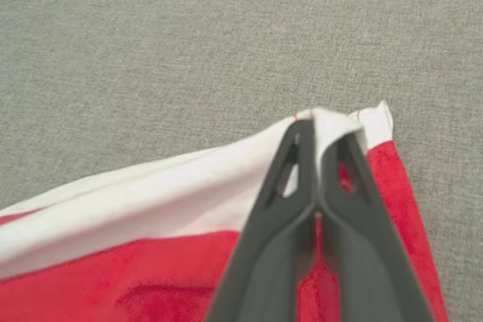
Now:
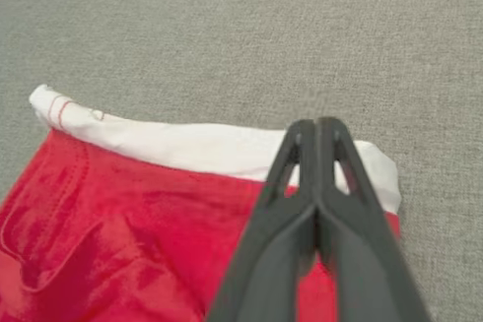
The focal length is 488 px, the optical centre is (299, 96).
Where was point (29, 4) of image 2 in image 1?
out of view
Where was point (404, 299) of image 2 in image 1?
on the gripper
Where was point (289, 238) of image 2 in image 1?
on the gripper
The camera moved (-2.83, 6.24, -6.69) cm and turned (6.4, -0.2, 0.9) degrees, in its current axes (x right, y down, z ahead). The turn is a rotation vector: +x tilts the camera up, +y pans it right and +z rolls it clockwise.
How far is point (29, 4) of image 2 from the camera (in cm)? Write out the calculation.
Same point in image 1: out of view, so can't triangulate
Depth by eye ≈ 41.3 cm
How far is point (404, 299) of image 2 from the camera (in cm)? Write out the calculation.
Same point in image 1: it moves with the camera, so can't triangulate
Depth by eye ≈ 6.3 cm
